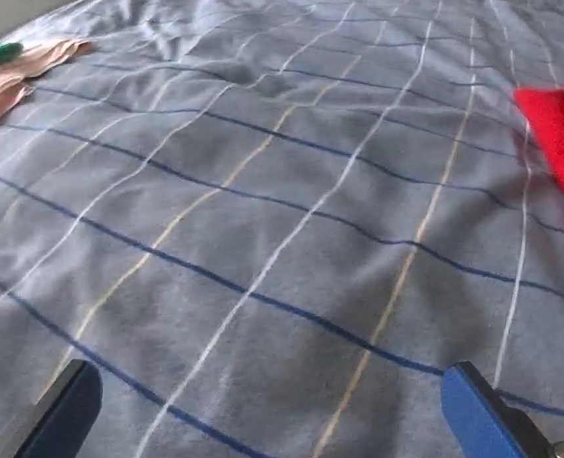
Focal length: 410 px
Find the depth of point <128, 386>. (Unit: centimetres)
12.9
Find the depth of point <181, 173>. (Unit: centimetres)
20.9
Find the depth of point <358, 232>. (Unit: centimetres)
17.5
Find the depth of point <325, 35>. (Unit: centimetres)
36.9
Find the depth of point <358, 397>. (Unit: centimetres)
12.4
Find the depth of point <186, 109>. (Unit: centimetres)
25.4
